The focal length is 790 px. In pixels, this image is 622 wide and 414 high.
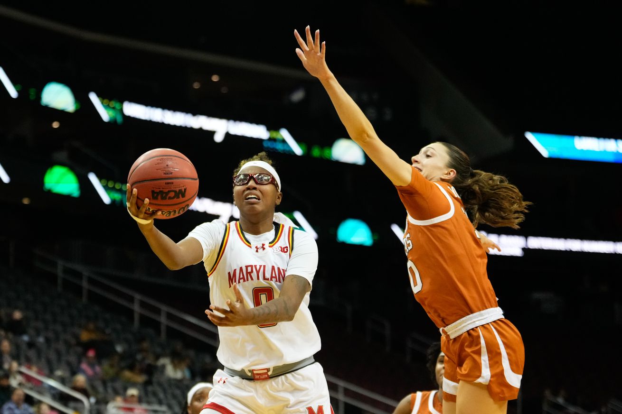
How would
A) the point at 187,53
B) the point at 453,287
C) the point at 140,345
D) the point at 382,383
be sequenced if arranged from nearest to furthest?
the point at 453,287
the point at 140,345
the point at 382,383
the point at 187,53

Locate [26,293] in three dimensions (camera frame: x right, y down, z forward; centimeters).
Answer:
(-665, 203, 1845)

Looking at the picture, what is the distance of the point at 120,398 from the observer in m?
13.1

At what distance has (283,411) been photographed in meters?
5.02

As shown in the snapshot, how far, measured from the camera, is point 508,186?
4.95 metres

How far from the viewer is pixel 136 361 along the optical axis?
15594 millimetres

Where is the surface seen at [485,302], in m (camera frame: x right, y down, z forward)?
(1.00, 0.55, 4.54)

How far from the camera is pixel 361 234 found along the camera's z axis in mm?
25594

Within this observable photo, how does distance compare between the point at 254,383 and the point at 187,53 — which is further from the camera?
the point at 187,53

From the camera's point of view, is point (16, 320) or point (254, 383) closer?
point (254, 383)

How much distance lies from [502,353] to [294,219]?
2006 cm

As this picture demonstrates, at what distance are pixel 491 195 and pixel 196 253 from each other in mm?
1892

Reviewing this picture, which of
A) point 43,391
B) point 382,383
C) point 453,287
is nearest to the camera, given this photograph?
point 453,287

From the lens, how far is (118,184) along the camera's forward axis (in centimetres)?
2272

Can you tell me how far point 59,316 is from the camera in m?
18.0

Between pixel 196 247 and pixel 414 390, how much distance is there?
753 inches

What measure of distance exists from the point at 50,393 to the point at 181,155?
8761 mm

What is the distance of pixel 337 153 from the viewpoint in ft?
86.3

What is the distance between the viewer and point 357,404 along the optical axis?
56.9ft

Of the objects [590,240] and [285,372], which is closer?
[285,372]

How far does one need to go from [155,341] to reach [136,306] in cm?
139

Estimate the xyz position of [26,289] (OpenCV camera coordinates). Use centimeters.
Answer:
(-680, 196, 1888)

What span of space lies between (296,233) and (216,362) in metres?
14.1
